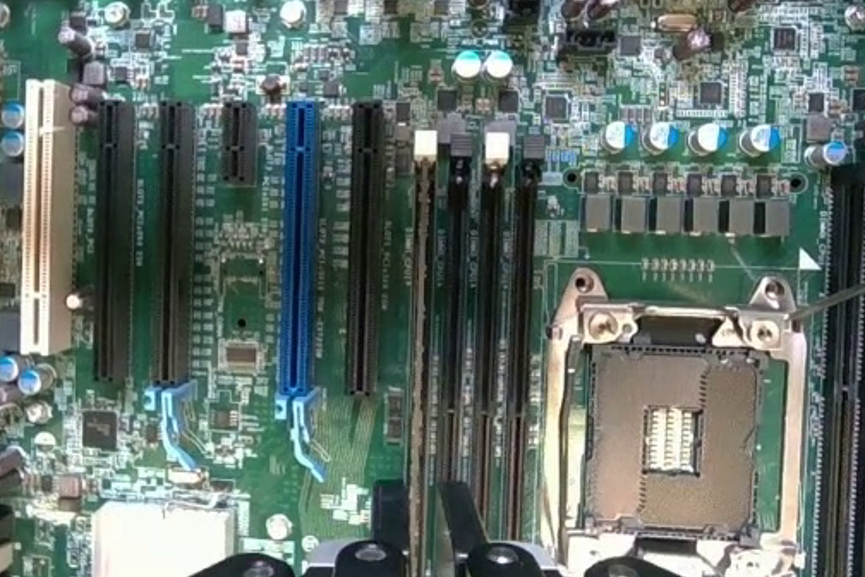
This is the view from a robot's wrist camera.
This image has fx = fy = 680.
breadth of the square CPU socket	1.9 inches
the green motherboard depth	8.6 inches
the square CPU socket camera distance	8.1 inches
